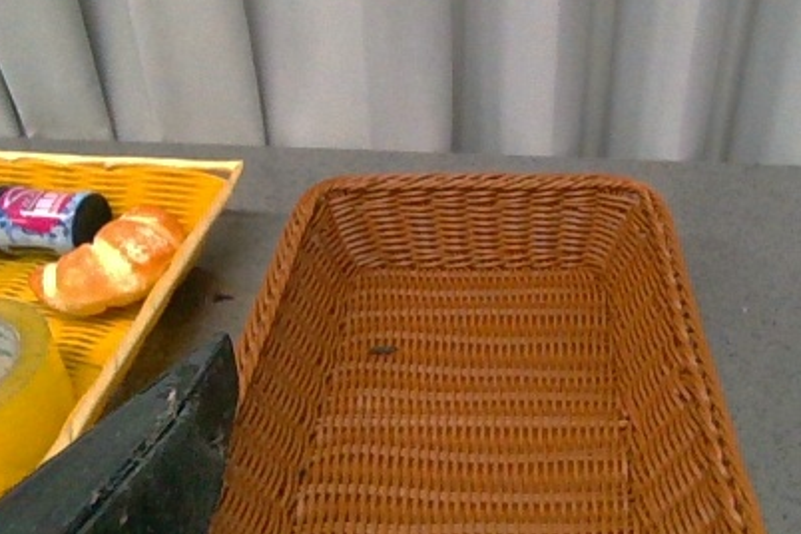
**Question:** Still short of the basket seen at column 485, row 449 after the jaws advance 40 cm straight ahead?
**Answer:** No

